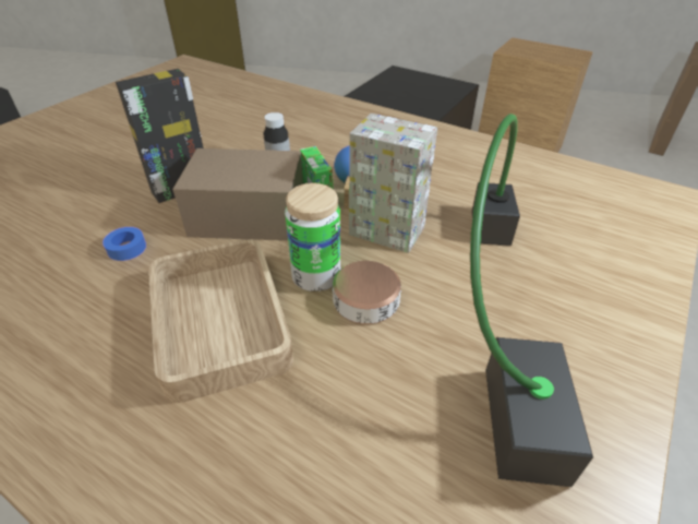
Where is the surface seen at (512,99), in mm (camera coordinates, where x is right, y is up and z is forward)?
(868, 863, 2550)

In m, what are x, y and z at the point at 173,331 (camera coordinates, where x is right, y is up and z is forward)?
(-0.210, -0.083, 0.573)

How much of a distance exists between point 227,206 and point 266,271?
130 millimetres

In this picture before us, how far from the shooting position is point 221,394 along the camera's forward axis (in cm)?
51.2

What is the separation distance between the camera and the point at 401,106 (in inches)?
93.87

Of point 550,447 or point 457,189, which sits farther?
point 457,189

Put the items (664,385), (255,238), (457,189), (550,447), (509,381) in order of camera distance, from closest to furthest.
1. (550,447)
2. (509,381)
3. (664,385)
4. (255,238)
5. (457,189)

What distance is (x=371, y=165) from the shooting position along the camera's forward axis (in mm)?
620

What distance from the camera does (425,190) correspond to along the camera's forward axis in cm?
66.5

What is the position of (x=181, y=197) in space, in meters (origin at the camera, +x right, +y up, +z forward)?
(-0.232, 0.090, 0.662)

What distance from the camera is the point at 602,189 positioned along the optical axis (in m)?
0.810

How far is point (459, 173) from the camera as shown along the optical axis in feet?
2.781

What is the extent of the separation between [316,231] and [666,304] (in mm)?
456

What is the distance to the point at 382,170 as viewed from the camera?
61.8 cm

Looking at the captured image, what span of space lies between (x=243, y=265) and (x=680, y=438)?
4.980 ft

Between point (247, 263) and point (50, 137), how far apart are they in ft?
1.915

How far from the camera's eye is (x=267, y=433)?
0.479m

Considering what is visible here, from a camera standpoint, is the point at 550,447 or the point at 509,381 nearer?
the point at 550,447

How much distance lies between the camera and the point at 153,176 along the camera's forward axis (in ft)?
2.438

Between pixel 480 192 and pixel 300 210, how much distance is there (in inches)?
7.88

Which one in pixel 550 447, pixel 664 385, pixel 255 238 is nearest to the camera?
pixel 550 447

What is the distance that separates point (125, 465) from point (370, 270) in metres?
0.337

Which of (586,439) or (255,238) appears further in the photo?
(255,238)
